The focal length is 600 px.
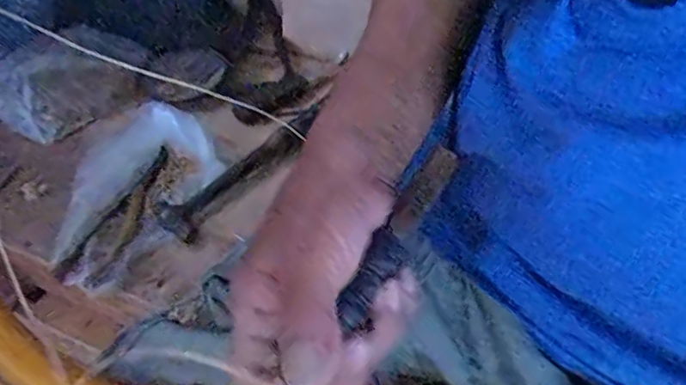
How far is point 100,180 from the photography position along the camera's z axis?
0.552 m

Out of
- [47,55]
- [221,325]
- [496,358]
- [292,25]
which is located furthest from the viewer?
[292,25]

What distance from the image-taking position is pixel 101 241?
1.697 feet

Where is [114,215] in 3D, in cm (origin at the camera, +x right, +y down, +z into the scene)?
(-20.6, 2.1, 53.8)

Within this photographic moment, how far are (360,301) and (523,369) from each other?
0.101 meters

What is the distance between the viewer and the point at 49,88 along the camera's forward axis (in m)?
0.630

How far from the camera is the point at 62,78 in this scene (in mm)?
638

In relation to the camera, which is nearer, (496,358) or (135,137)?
(496,358)

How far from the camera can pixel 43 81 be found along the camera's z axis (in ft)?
2.041

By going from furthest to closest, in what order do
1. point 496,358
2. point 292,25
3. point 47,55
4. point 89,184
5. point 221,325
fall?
point 292,25 → point 47,55 → point 89,184 → point 221,325 → point 496,358

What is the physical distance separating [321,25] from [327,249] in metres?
0.507

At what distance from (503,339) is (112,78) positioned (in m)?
0.552

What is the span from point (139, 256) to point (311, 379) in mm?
319

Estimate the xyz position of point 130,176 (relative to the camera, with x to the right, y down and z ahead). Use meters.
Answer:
(-0.202, -0.015, 0.566)

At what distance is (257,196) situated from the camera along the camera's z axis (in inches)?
21.91

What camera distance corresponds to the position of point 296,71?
70.1cm

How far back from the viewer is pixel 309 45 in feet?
2.331

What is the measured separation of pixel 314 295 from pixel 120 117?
21.41 inches

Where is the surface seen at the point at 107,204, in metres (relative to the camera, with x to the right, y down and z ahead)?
(-0.215, 0.011, 0.542)

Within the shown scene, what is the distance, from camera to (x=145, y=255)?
51.1cm

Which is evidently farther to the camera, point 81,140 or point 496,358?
point 81,140

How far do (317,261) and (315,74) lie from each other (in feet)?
1.549

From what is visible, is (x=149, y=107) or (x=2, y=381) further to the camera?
(x=149, y=107)
